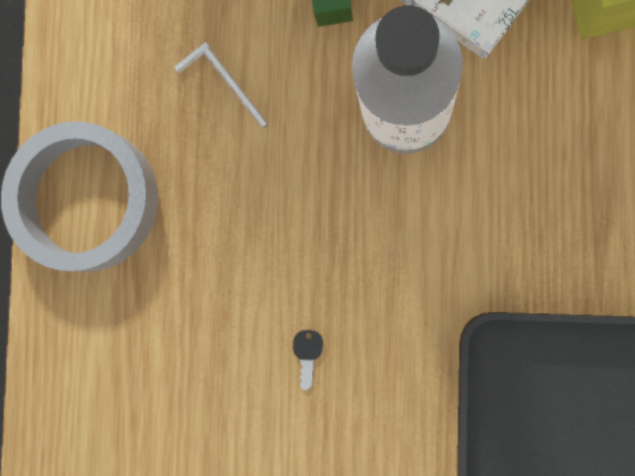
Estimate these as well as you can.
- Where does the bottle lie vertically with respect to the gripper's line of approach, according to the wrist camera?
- Up by 0.4 cm.
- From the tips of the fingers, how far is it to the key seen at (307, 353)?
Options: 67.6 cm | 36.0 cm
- 36.0 cm
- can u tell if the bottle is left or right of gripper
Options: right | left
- right
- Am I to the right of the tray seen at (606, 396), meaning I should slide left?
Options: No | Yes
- No
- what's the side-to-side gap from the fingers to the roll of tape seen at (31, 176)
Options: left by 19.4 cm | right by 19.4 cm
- left by 19.4 cm
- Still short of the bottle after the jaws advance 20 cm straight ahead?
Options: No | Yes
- Yes
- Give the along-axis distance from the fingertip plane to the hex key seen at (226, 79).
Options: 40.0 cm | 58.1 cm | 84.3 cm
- 40.0 cm
